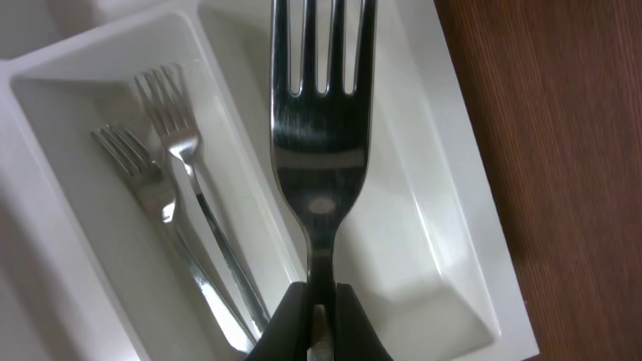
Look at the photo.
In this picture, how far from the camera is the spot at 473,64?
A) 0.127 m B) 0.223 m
B
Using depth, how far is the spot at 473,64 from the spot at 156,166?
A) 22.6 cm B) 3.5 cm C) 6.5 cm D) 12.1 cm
A
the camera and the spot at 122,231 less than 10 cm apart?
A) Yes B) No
B
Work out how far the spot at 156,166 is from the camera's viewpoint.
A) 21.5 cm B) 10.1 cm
A
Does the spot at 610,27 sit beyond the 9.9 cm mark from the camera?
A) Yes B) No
A
